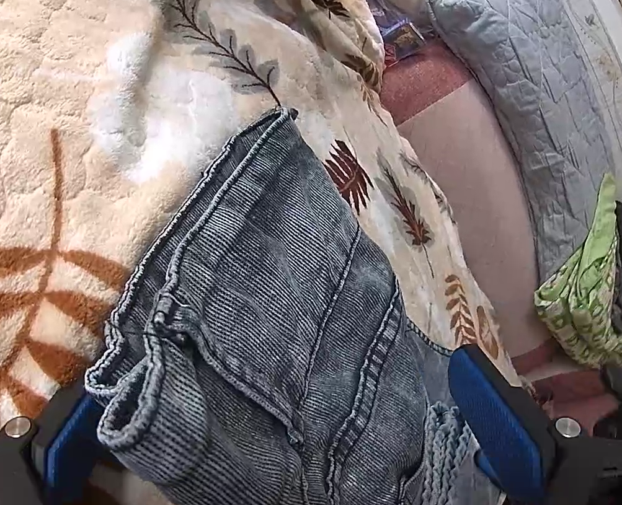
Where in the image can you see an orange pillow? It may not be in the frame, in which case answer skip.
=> skip
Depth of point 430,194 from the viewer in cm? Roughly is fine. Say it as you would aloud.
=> Fifty-seven centimetres.
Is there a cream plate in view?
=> No.
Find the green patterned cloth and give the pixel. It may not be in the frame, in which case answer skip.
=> 588,302
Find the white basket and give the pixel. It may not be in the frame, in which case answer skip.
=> skip
